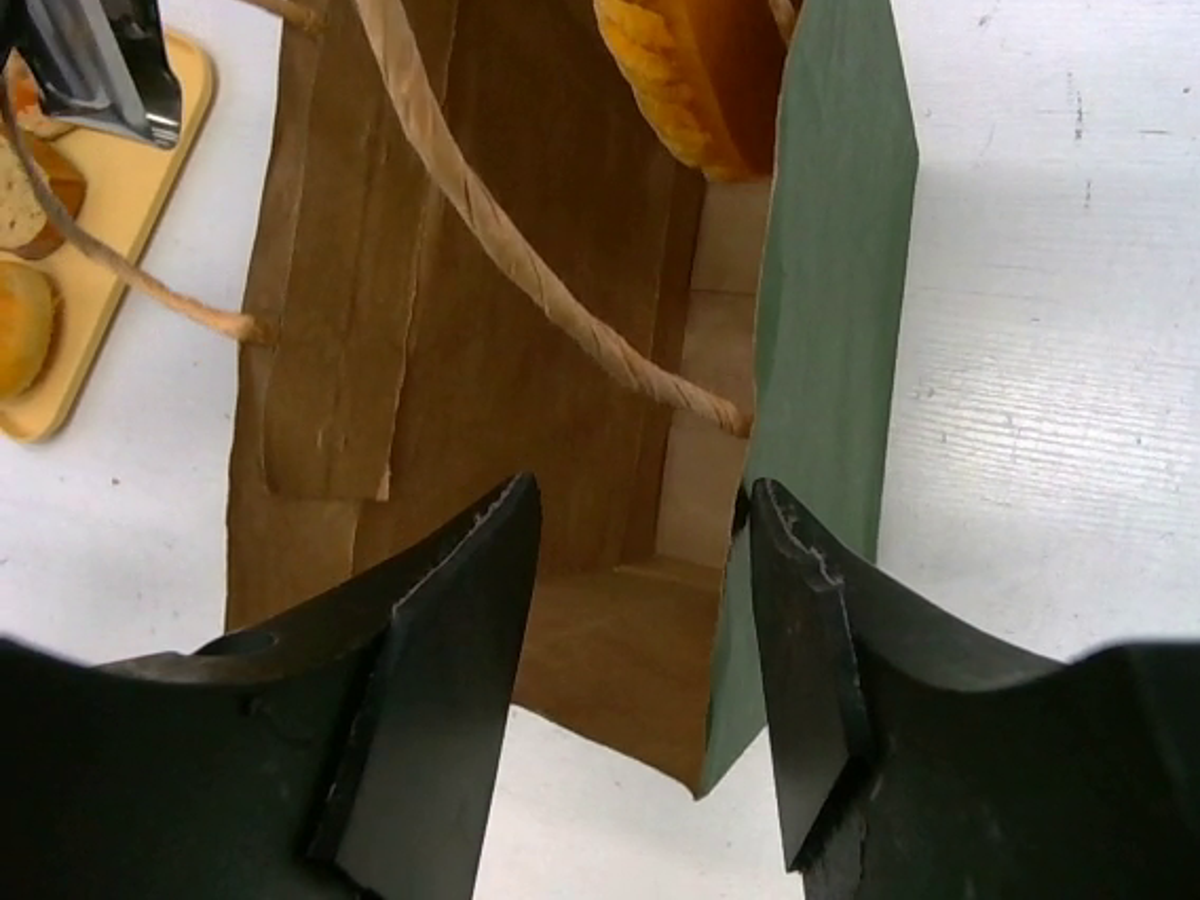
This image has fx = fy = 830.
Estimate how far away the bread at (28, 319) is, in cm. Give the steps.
Physical size ≈ 8.5 cm
Edges: (28, 267), (28, 387)
Apparent size = 387 − 267 = 120 px
Distance from the camera = focal length × physical size / apparent size = 830 × 8.5 / 120 = 58.8 cm
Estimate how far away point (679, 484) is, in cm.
41.9
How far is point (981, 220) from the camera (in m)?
0.39
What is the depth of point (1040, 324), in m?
0.38
